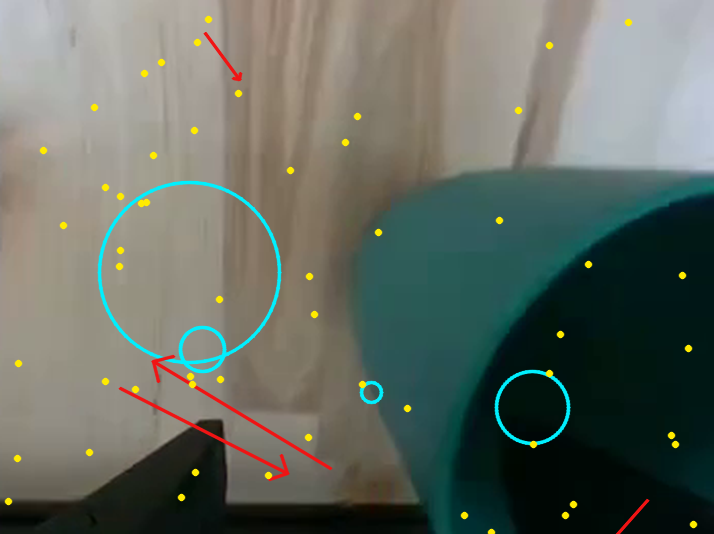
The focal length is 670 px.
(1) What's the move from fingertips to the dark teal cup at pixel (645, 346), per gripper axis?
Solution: 6.8 centimetres right, 0.0 centimetres up and 4.6 centimetres forward in the hand's frame.
